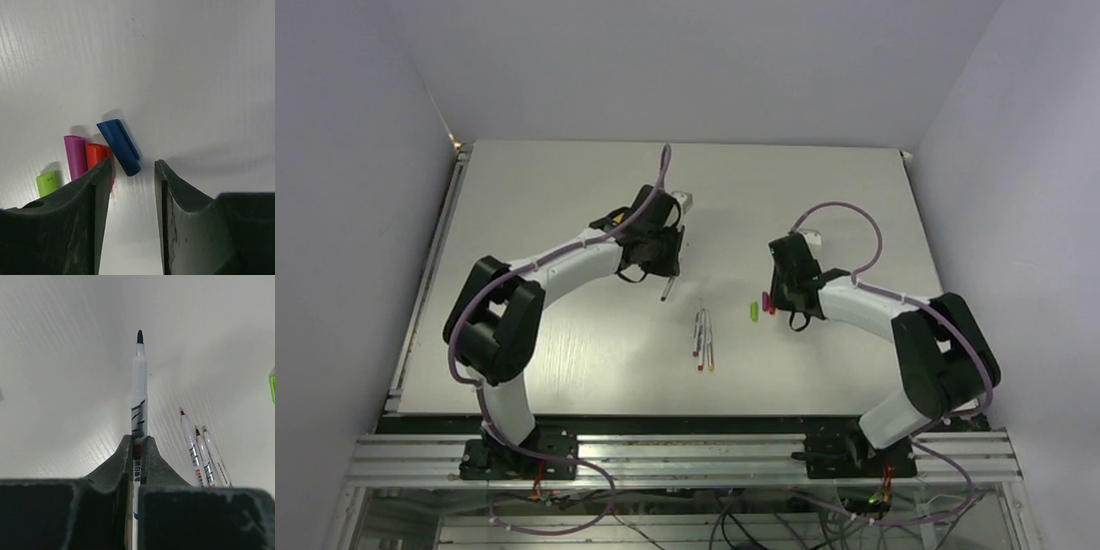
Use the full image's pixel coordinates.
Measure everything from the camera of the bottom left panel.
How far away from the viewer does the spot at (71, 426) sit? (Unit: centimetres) Approx. 20.4 cm.
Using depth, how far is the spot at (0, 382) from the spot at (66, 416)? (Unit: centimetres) Approx. 5.7 cm.
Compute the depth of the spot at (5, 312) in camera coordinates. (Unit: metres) Approx. 0.174 m.
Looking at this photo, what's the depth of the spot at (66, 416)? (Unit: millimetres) Approx. 201 mm.
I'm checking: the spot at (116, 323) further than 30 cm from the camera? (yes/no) No.
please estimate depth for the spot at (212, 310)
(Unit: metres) Approx. 0.205 m.
